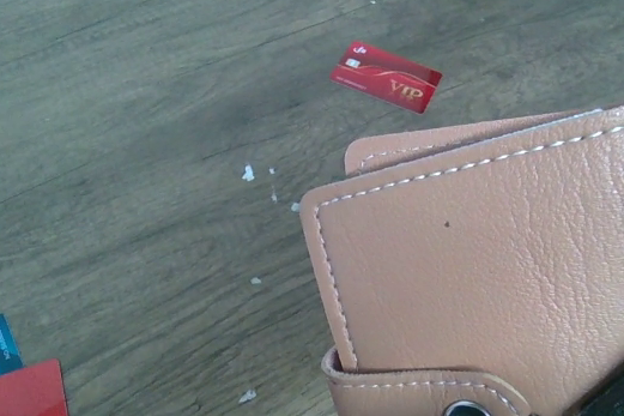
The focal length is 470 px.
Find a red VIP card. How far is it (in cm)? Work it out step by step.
Position in the image: (368, 68)
Opposite edges: (341, 59), (432, 93)
Size in pixels = √((432 - 341)² + (93 - 59)²) = 97 px
True size ≈ 8.4 cm
Depth = focal length · true size / size in pixels = 470 · 8.4 / 97 = 40.7 cm
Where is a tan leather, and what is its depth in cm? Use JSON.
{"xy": [392, 409], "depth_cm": 9.3}
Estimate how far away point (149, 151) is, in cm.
34.7
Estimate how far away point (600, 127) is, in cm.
7.6
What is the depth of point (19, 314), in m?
0.29
